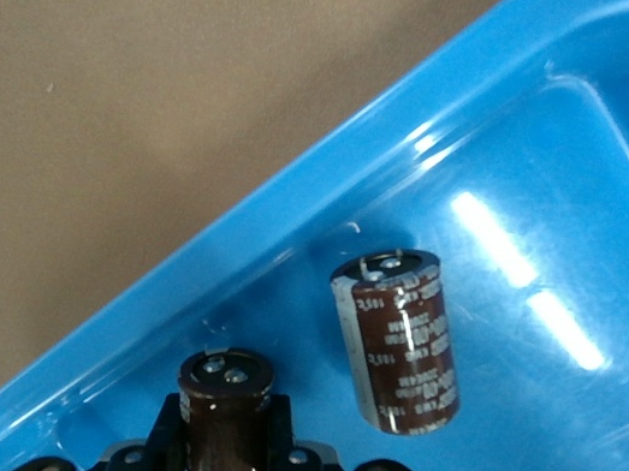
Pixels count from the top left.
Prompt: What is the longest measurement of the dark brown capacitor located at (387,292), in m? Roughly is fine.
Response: 0.05 metres

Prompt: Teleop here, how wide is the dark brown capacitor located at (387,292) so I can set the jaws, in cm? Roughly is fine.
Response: 3 centimetres

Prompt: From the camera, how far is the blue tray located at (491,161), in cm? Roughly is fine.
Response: 13 centimetres

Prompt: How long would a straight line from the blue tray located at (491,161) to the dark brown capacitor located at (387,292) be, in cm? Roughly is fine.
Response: 5 centimetres

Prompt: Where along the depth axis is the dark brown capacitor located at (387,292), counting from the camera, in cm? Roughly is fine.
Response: 12 centimetres

